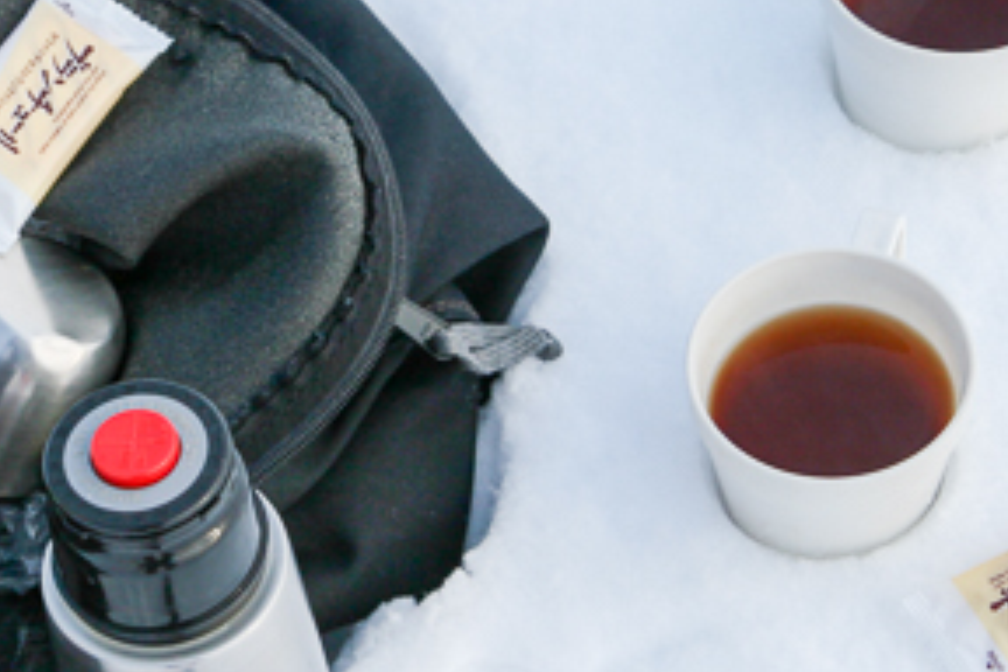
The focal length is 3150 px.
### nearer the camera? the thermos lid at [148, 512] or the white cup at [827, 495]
thermos lid

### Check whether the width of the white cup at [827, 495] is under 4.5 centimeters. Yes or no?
No.

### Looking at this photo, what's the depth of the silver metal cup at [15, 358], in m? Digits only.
0.895

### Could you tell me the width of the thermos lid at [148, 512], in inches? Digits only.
2.4

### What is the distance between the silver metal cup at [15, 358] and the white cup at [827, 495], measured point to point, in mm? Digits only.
232

